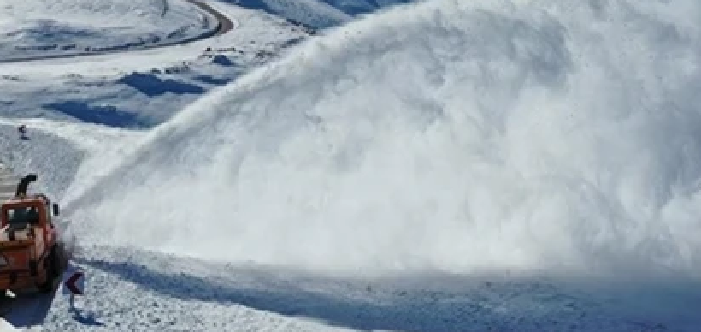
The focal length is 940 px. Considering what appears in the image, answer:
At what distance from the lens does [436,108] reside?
95.1 ft

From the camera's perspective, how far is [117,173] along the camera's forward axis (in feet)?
109

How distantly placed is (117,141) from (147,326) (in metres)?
36.2

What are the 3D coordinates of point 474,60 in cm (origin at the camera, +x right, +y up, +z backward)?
(367, 312, -2766)

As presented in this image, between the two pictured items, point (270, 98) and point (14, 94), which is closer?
point (270, 98)

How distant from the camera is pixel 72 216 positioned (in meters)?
30.6

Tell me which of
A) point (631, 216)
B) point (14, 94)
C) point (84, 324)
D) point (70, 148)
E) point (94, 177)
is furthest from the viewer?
point (14, 94)

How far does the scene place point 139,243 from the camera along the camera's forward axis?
95.3ft

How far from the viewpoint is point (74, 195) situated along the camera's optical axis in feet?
102

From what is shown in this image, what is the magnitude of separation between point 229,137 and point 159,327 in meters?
15.7

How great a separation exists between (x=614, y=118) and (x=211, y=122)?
11927 mm

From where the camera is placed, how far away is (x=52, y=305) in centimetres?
2304

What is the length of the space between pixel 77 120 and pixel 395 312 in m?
50.8

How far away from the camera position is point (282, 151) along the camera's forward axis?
31742mm

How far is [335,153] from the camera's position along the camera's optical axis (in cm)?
3061

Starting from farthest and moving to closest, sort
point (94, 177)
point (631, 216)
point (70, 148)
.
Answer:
point (70, 148)
point (94, 177)
point (631, 216)

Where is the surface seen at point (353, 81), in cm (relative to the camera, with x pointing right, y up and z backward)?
(8, 267, -2940)

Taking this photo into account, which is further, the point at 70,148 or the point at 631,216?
the point at 70,148

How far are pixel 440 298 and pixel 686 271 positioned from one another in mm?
6794

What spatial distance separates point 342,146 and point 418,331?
444 inches

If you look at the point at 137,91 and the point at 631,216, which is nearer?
the point at 631,216

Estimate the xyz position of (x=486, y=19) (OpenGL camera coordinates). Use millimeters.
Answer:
(3960, 4263, -27161)

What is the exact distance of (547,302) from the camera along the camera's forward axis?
21.8 m
